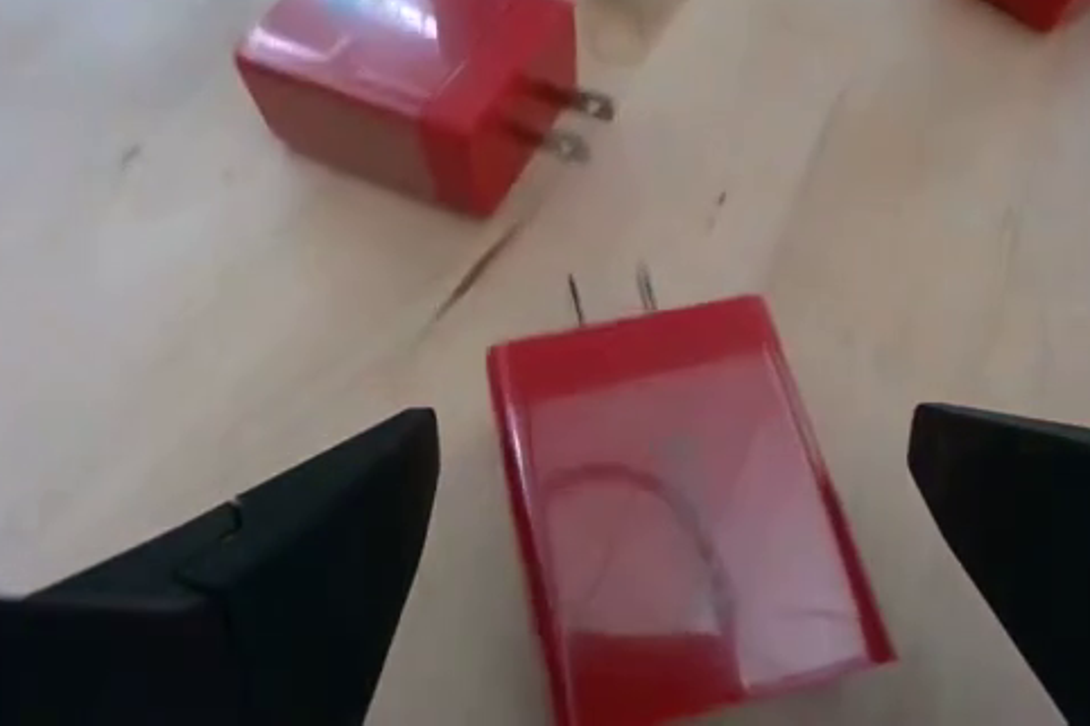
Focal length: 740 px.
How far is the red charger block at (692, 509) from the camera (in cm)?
10.6
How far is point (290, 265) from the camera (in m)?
0.154
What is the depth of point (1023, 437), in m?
0.083
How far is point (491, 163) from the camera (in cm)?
15.2
